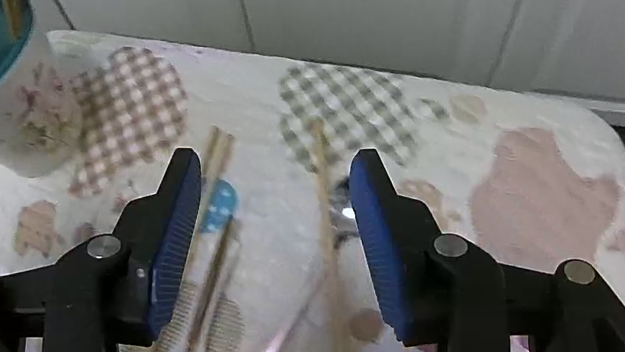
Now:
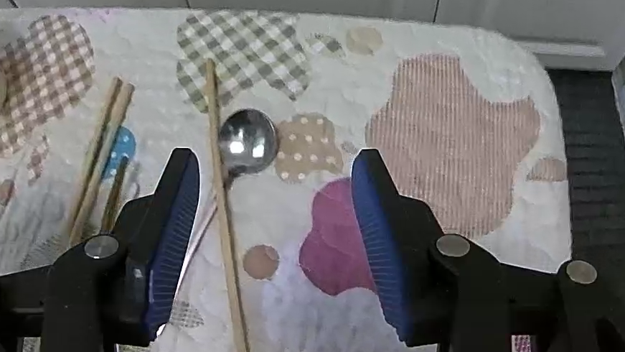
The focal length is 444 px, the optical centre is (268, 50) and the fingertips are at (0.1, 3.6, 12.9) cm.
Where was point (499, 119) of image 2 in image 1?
[586, 193]
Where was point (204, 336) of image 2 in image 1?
out of view
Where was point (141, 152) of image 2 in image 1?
[242, 209]
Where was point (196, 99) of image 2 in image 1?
[302, 157]
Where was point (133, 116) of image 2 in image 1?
[233, 170]
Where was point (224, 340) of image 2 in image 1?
out of view
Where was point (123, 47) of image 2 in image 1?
[219, 94]
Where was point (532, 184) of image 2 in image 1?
[610, 254]
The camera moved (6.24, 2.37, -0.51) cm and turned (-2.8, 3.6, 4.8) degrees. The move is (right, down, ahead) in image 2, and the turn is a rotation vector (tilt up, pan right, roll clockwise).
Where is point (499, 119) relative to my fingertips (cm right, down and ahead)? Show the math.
In image 1: (586, 193)
Lens distortion: too large to triangulate
Depth by eye ≈ 26.9 cm
Right of the camera ≈ 15.6 cm
Down from the camera ≈ 4.7 cm
Offset = (right, down, depth) - fingertips = (15.6, 4.7, 26.9) - (0.1, 3.6, 12.9) = (15.5, 1.1, 14.0) cm
Between the fingers? no
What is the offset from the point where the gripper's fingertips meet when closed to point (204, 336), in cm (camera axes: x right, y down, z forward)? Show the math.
In image 1: out of view, so can't triangulate
Depth by eye ≈ 21.4 cm
Right of the camera ≈ -3.7 cm
Down from the camera ≈ 16.4 cm
Offset = (right, down, depth) - fingertips = (-3.7, 16.4, 21.4) - (0.1, 3.6, 12.9) = (-3.8, 12.8, 8.5) cm
Between the fingers? no
